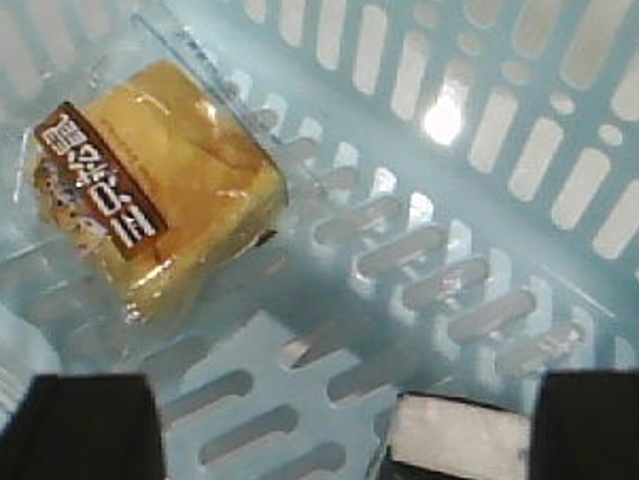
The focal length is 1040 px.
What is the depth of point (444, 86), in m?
0.388
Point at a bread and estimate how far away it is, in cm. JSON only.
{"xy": [185, 192], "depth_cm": 37.4}
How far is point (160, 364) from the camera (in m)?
0.395
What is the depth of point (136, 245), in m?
0.362
